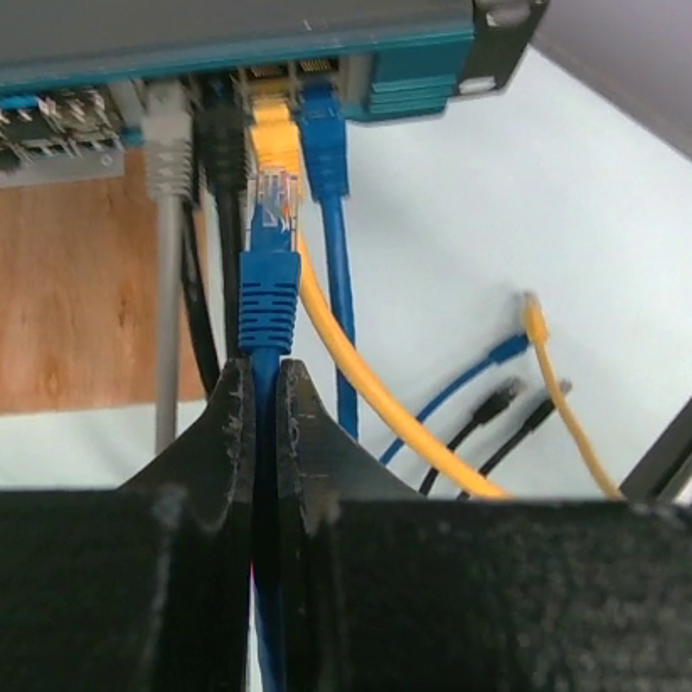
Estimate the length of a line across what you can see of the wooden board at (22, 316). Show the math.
Real size ≈ 16.7 cm
Opposite edges: (13, 189), (30, 411)
Apparent size = √((30 - 13)² + (411 - 189)²) = 223 px
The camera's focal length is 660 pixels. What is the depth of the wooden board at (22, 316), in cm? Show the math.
Depth = focal length × real size / apparent size = 660 × 16.7 / 223 = 49.4 cm
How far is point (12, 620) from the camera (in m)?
0.030
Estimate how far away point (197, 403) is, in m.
0.445
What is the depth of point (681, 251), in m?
0.463
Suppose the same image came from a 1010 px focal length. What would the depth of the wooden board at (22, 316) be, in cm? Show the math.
Depth = focal length × real size / apparent size = 1010 × 16.7 / 223 = 75.6 cm
